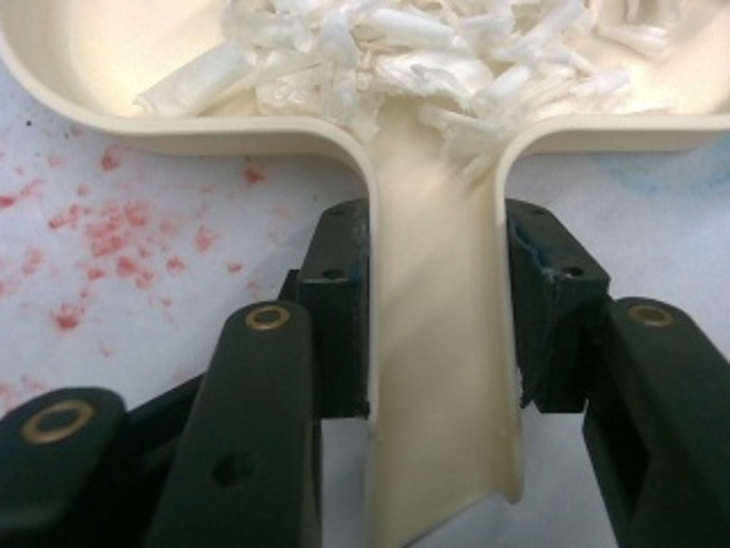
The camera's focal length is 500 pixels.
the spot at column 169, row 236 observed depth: 113 millimeters.
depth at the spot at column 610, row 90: 98 millimeters.
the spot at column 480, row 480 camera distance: 93 millimeters.
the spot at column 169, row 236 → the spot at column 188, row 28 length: 46 millimeters.
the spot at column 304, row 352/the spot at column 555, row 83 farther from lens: The spot at column 555, row 83.
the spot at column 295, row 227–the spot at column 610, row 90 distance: 73 millimeters.
